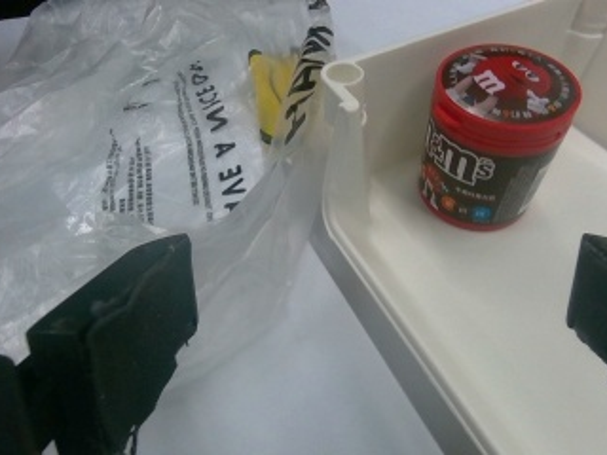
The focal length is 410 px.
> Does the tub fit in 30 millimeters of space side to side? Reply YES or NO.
NO
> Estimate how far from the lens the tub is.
The depth is 172 millimeters.
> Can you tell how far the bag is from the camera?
The camera is 258 millimeters from the bag.
